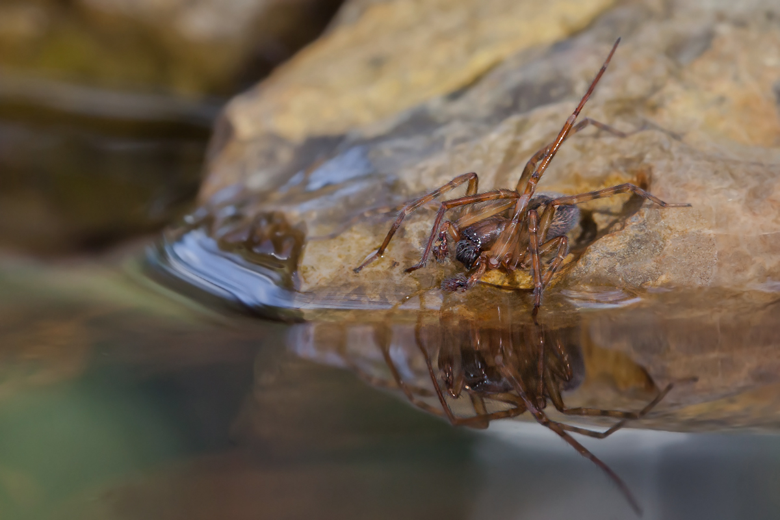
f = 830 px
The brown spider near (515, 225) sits 77 millimeters from the camera.
